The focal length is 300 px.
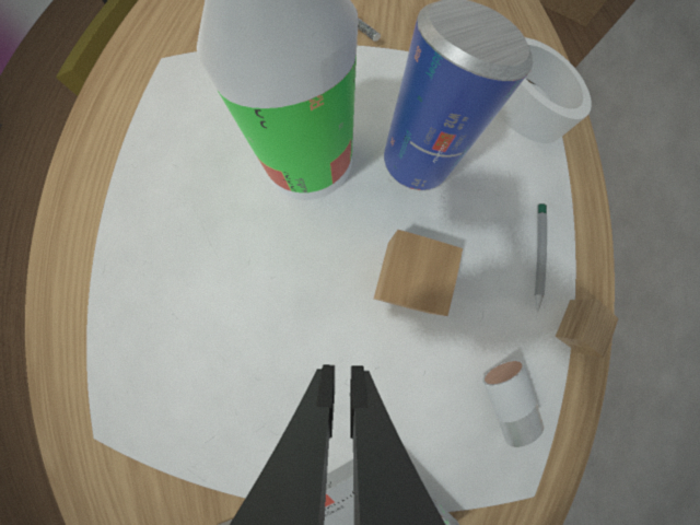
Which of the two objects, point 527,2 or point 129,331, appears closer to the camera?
point 129,331

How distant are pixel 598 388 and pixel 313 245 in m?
0.301

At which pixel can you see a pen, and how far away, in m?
(540, 255), 0.204 m

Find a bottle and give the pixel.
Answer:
(288, 84)

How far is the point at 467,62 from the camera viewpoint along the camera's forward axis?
0.283 ft

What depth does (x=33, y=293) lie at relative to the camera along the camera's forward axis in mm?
203

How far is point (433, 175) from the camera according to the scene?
184 mm

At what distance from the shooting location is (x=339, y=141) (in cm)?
15.2

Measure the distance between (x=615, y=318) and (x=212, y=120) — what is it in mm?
382

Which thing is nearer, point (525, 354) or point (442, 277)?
point (442, 277)

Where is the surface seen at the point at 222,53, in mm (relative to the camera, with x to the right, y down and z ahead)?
(-43, -71, 77)

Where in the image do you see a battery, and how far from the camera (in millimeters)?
(514, 403), 166 millimeters

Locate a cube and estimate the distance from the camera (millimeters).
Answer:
(419, 273), 167 millimeters

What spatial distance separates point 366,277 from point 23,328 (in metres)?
1.918

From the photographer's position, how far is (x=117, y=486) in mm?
179

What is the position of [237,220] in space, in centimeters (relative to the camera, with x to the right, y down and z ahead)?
(-8.5, -3.2, 21.2)

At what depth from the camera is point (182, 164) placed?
21.8 cm

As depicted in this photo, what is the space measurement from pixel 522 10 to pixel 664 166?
14.76 inches

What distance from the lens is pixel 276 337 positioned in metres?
0.202

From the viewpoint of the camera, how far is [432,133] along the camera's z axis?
5.41 inches

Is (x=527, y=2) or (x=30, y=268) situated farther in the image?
(x=527, y=2)

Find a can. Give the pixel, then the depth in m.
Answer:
(452, 89), 0.102 m
